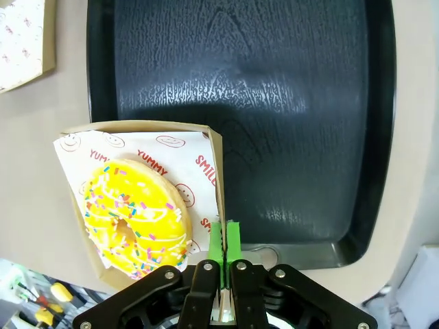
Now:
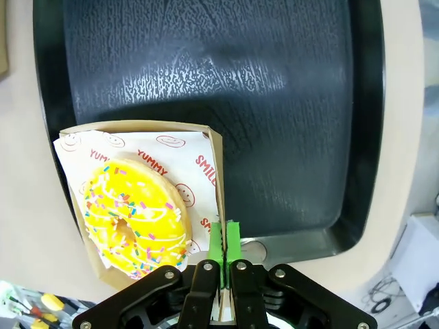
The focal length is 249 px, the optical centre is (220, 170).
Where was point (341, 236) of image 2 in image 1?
[347, 250]
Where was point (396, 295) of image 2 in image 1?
[400, 325]
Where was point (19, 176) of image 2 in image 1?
[54, 166]
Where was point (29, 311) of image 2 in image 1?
[35, 299]
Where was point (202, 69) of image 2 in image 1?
[236, 89]
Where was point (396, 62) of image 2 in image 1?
[408, 93]
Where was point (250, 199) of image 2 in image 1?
[268, 208]
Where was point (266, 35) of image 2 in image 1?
[294, 64]
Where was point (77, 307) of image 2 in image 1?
[85, 301]
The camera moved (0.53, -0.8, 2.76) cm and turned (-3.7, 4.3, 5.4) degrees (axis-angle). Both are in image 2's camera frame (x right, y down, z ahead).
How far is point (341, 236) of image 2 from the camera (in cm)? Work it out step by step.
In image 1: (347, 250)
Lens distortion: too large to triangulate
Depth by eye ≈ 23.7 cm
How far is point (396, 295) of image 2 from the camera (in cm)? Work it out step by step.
In image 1: (400, 325)
Lens distortion: too large to triangulate
Depth by eye ≈ 161.9 cm
